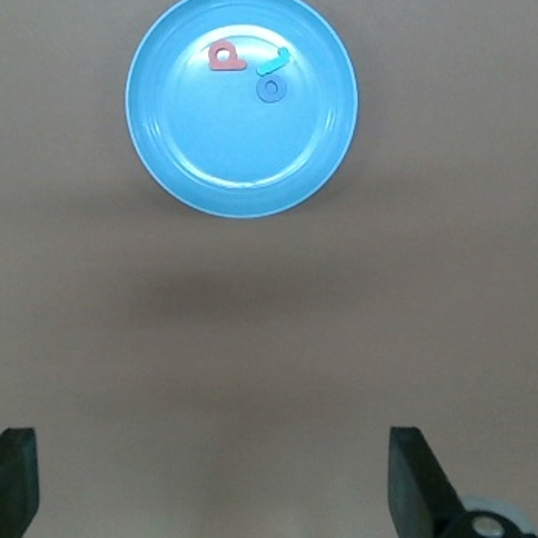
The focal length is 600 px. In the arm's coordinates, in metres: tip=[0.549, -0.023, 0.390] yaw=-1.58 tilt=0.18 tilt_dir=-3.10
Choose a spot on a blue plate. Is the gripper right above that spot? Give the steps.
Blue plate: at (242, 142)
Spot straight below the gripper: (236, 167)
Offset right in the picture ≈ 0.006 m
Offset up in the picture ≈ 0.022 m
Picture right, in the arm's axes = (cos(yaw), sin(yaw)) = (cos(-1.58), sin(-1.58)) = (-0.009, -1.000)
Picture up, in the arm's axes = (-sin(yaw), cos(yaw)) = (1.000, -0.009)
Move = offset right · picture right + offset up · picture up = 0.006 · (-0.009, -1.000) + 0.022 · (1.000, -0.009) = (0.022, -0.006) m
Target = tip + move = (0.549, -0.023) + (0.022, -0.006) = (0.571, -0.029) m
Length of the move = √(0.022² + (-0.006)²) = 0.023 m
Lined up (within 0.02 m)? 0.023 ≥ 0.02, so no
